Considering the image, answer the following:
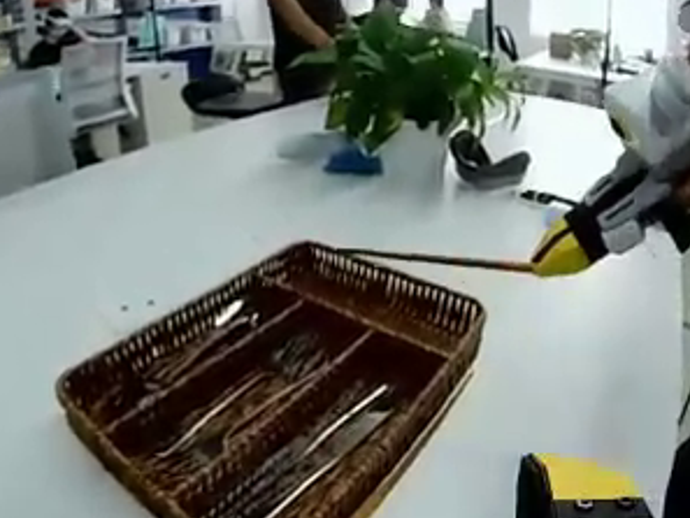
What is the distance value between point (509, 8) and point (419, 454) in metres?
5.22

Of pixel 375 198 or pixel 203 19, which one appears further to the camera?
pixel 203 19

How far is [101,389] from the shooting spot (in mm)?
402

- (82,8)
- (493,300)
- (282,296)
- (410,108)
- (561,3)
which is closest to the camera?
(282,296)

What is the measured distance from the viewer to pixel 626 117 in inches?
12.07

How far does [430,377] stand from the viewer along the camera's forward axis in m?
0.44

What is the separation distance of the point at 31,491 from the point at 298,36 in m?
1.56

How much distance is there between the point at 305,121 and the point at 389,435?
3.767 feet

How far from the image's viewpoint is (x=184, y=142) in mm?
1181

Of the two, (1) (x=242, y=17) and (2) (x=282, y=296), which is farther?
(1) (x=242, y=17)

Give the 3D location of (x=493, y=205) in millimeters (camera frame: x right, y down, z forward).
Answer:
(271, -91, 855)

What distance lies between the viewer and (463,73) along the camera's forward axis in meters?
0.77

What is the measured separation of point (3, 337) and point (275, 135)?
0.89 meters

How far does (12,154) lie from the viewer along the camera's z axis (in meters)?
0.97

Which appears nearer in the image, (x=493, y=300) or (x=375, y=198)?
(x=493, y=300)

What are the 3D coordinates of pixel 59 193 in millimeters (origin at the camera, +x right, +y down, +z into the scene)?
(-581, -128, 874)

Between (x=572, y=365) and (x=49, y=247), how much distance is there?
74.4 centimetres

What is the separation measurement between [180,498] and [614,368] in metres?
0.45

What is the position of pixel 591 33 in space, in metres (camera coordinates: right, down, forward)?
(2.150, -1.778, 3.424)

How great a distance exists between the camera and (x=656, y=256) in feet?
2.28

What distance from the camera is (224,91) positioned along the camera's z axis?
2.00 m

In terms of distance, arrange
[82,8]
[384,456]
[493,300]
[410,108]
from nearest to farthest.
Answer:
[384,456] < [493,300] < [410,108] < [82,8]

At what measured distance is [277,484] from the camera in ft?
1.14
